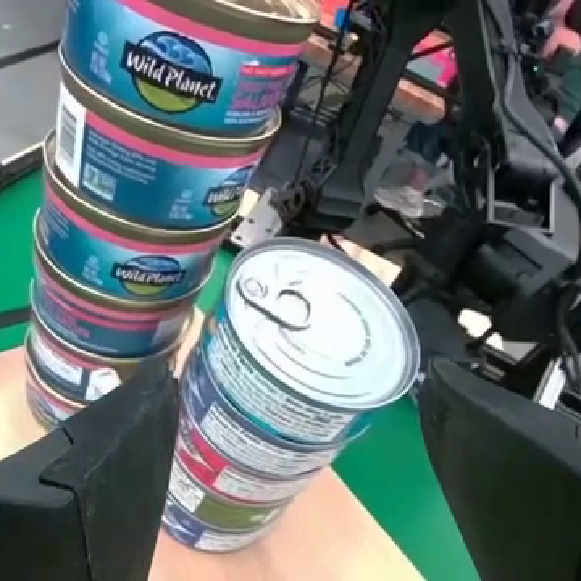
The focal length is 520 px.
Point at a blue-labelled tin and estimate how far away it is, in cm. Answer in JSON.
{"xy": [191, 58], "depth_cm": 15.6}
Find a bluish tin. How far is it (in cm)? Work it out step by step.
Position in the image: (117, 328)
Edge pixels: (31, 286), (180, 330)
Span in the image = √((180 - 31)² + (330 - 286)²) = 155 px
Actual span ≈ 7.2 cm
Depth = focal length × actual span / span in the image = 520 × 7.2 / 155 = 24.2 cm
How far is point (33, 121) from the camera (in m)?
2.339
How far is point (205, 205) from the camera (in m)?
0.199
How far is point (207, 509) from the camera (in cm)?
25.7
